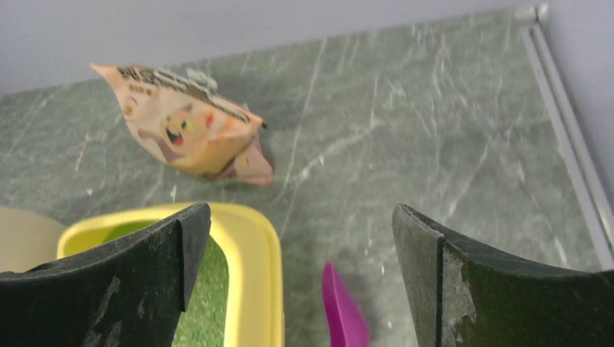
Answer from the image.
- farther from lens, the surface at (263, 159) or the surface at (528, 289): The surface at (263, 159)
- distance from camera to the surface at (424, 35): 21.8 inches
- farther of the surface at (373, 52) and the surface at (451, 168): The surface at (373, 52)
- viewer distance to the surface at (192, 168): 18.4 inches
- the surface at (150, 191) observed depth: 21.7 inches
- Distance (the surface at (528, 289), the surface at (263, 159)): 18.2 inches
